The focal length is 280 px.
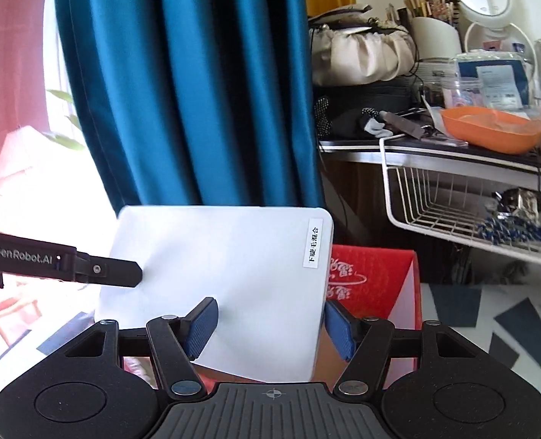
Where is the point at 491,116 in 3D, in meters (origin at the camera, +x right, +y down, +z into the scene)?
(0.302, -0.148, 0.284)

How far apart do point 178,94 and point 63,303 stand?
506 mm

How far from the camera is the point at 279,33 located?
0.357 metres

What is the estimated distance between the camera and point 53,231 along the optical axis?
691 millimetres

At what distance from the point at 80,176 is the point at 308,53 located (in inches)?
29.92

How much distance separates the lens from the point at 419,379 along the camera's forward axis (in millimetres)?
53

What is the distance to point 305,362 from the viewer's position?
11.9cm

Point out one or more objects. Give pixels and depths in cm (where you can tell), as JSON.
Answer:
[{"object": "carton", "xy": [371, 288], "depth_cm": 33.8}, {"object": "small label", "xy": [313, 247]}]

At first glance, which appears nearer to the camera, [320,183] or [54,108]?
[320,183]

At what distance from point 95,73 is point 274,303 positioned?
523mm

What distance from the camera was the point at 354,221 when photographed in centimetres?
72.6

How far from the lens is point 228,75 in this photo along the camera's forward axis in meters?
0.377

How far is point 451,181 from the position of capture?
76.7 cm

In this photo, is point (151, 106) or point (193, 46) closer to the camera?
point (193, 46)

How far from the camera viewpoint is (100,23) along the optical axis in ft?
1.008

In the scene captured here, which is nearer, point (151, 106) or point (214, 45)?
point (214, 45)

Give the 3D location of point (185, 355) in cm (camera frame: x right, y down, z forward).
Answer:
(-2.3, 3.6, 6.7)

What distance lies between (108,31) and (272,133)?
31.6 cm
